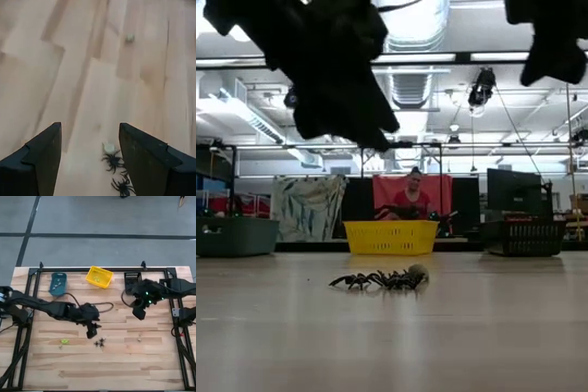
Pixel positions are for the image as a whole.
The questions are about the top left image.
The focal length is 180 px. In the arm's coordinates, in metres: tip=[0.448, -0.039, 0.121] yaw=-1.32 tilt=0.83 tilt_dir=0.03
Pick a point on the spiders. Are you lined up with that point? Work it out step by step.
Spiders: at (115, 162)
Going straight down, the gripper lands at: (61, 157)
Gap right in the picture: about 0.071 m
Gap up in the picture: about -0.005 m
Picture right, in the arm's axes = (cos(yaw), sin(yaw)) = (cos(-1.32), sin(-1.32)) = (0.248, -0.969)
Picture up, in the arm's axes = (-sin(yaw), cos(yaw)) = (0.969, 0.248)
Move = gap right * picture right + gap up * picture up = 0.071 * (0.248, -0.969) + (-0.005) * (0.969, 0.248) = (0.013, -0.070) m
Target = tip + move = (0.448, -0.039) + (0.013, -0.070) = (0.461, -0.109) m
Distance to move = sqrt(0.013^2 + (-0.070)^2) = 0.071 m
Lined up (within 0.02 m)? 0.071 >= 0.02, so no
